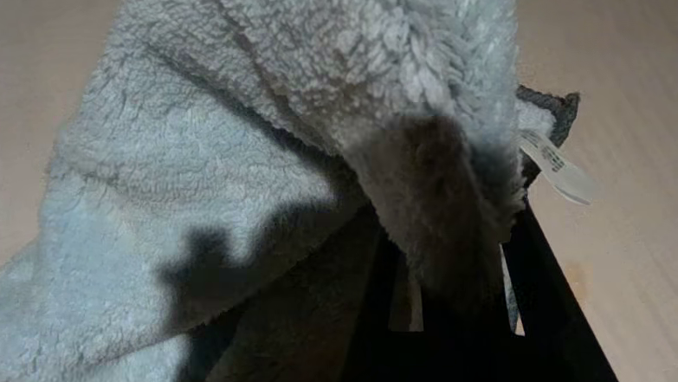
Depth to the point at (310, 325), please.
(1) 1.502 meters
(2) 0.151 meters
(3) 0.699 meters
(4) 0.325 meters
2
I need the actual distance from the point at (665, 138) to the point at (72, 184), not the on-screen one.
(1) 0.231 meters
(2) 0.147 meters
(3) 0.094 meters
1
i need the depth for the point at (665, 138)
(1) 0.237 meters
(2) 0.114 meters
1
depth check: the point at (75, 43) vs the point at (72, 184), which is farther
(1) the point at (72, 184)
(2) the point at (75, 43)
2
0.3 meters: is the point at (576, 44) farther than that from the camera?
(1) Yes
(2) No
2
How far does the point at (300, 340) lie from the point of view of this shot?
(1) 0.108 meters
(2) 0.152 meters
2
